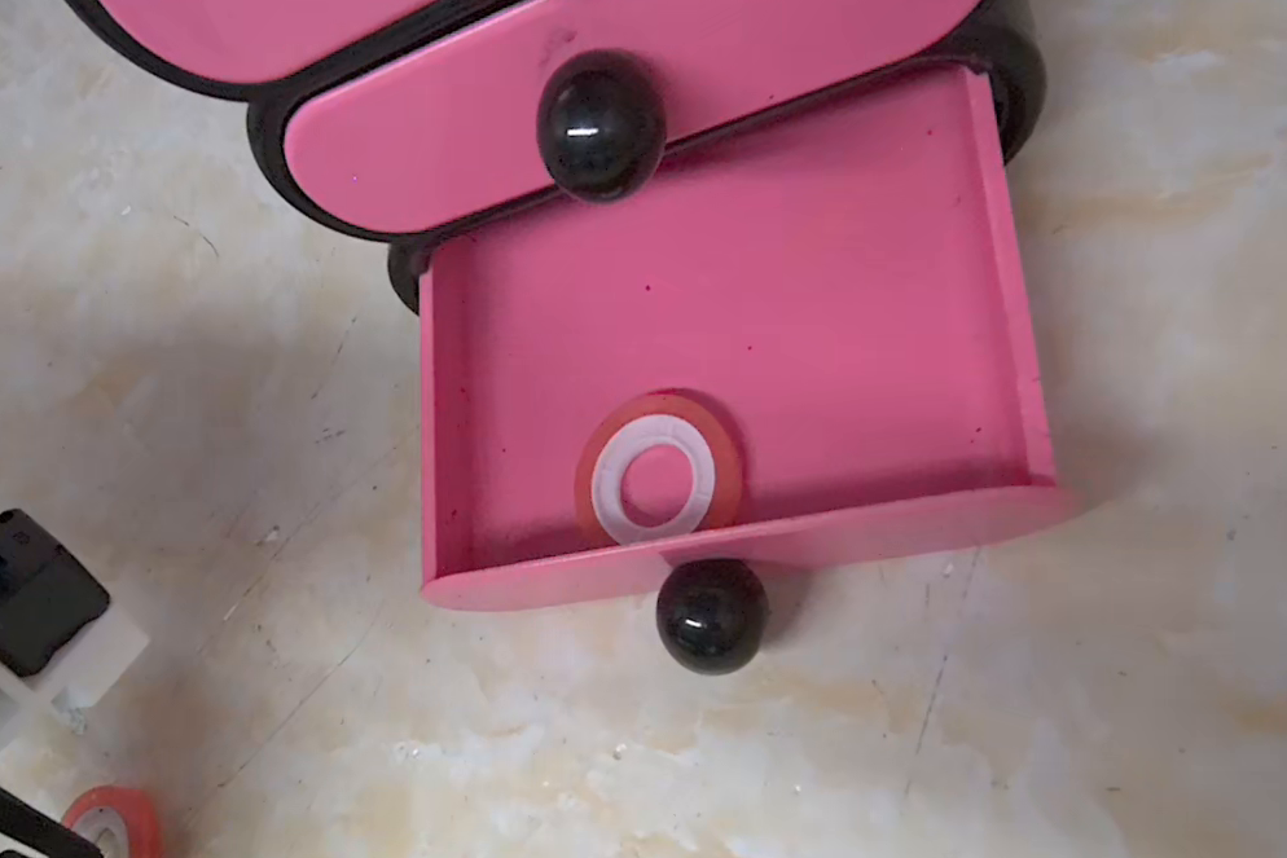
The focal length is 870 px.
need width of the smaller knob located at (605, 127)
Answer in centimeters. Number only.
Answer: 3.0
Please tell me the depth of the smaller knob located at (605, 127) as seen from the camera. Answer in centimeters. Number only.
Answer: 19.9
